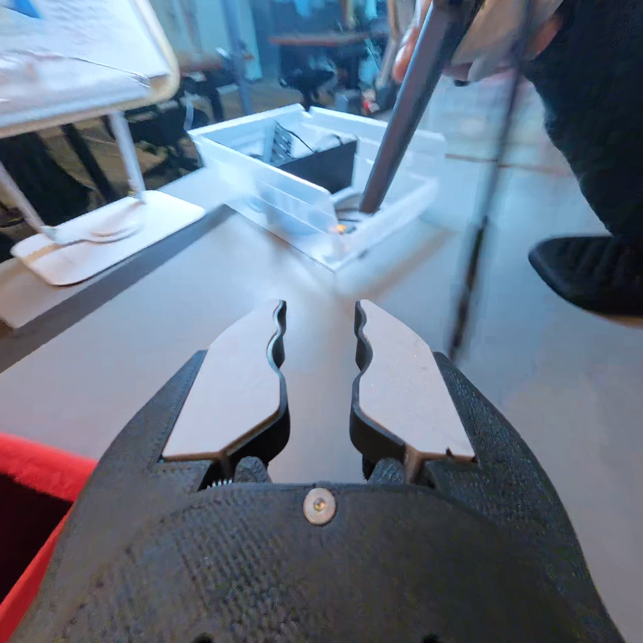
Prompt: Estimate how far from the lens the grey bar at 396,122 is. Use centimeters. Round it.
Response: 14 cm

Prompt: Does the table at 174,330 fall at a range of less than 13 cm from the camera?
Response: no

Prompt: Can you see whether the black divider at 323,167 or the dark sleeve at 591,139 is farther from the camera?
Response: the black divider

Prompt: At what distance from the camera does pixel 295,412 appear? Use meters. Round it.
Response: 0.22 m

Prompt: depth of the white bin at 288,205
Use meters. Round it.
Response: 0.32 m

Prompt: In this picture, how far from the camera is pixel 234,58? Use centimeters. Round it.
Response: 60 cm

